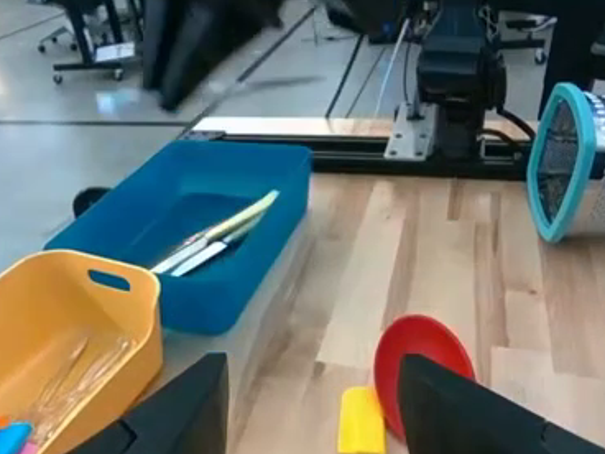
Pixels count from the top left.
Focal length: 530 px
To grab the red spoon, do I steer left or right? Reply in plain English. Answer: Hmm, right.
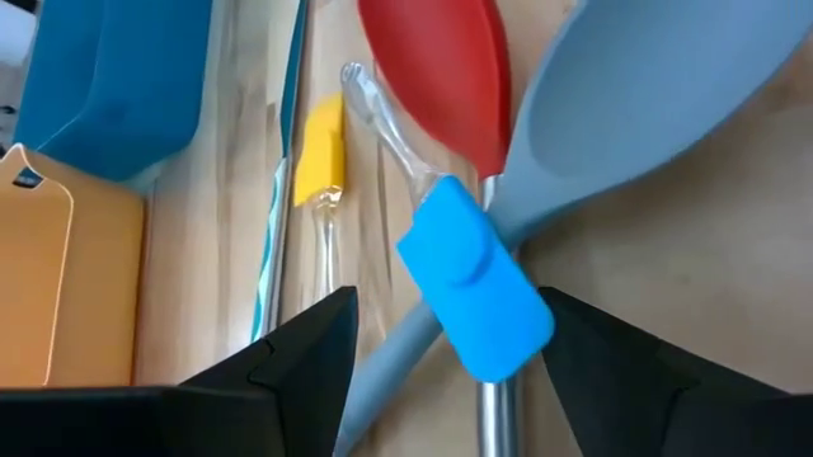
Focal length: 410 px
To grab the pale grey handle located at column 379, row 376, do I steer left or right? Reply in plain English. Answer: Hmm, left.
